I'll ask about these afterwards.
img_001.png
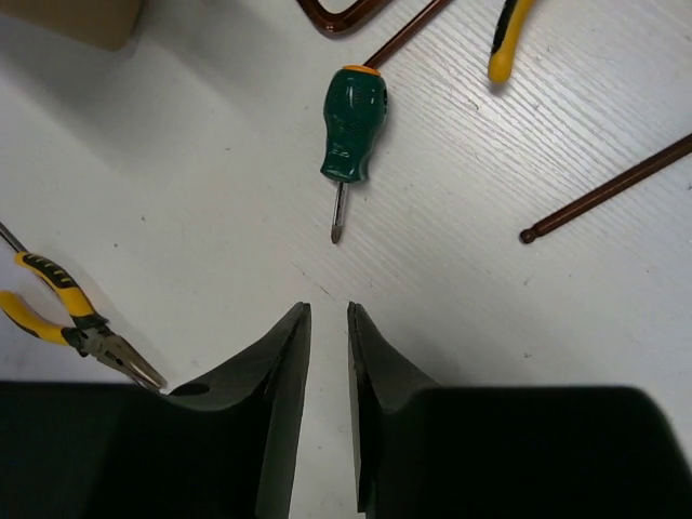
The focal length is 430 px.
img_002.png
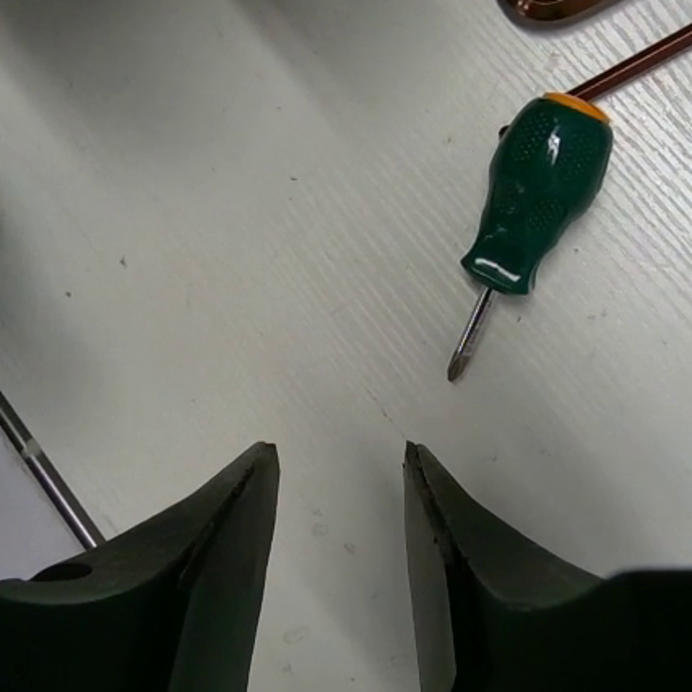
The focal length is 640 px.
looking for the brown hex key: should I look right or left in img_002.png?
right
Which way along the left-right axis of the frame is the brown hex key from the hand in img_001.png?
right
